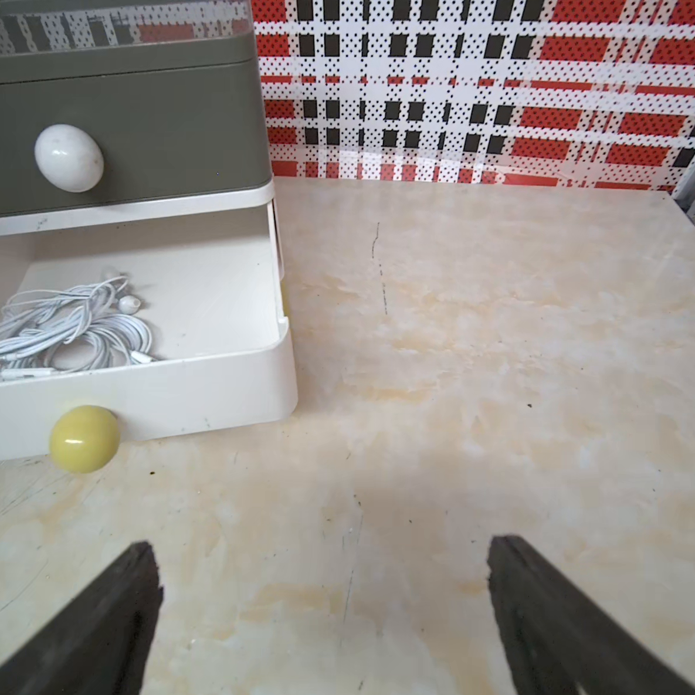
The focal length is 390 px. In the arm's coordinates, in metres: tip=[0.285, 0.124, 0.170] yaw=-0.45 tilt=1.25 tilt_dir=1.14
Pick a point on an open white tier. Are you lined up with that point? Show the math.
Open white tier: at (216, 390)
Spot straight below the gripper: (337, 679)
Offset right in the image: about -0.055 m
Offset up in the image: about 0.091 m
Image right, in the arm's axes = (cos(yaw), sin(yaw)) = (cos(-0.45), sin(-0.45)) = (0.900, -0.435)
Image up, in the arm's axes = (-sin(yaw), cos(yaw)) = (0.435, 0.900)
Move = offset right * image right + offset up * image up = -0.055 * (0.900, -0.435) + 0.091 * (0.435, 0.900) = (-0.010, 0.106) m
Goal = tip + move = (0.285, 0.124) + (-0.010, 0.106) = (0.275, 0.230) m
Length of the move = sqrt((-0.010)^2 + 0.106^2) = 0.106 m
Lined up (within 0.02 m)? 0.106 >= 0.02, so no
